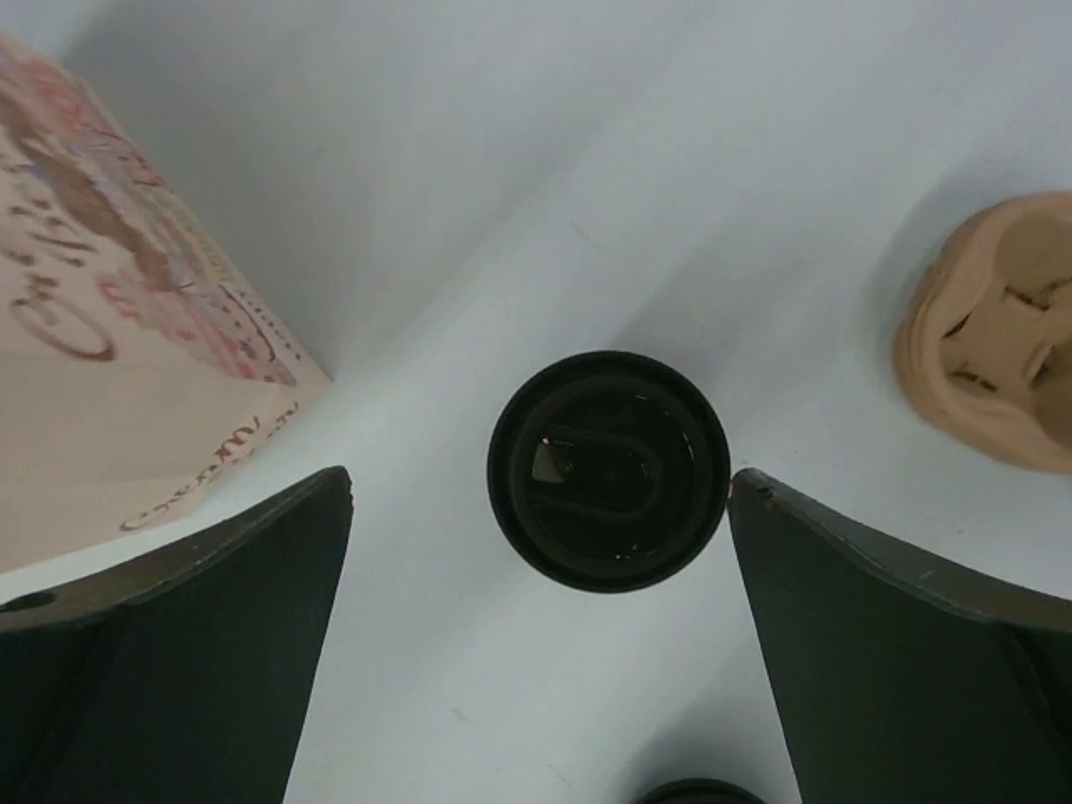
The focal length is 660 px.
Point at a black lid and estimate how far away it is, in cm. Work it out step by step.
Location: (608, 456)
Edge pixels: (608, 352), (608, 592)
Apparent size = 592 - 352 = 240 px
True size: about 8.7 cm
Depth = focal length * true size / apparent size = 660 * 8.7 / 240 = 23.9 cm
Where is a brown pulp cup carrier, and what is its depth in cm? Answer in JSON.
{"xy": [984, 335], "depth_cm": 30.5}
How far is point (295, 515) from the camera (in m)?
0.117
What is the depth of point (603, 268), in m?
0.333
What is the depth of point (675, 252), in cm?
33.2
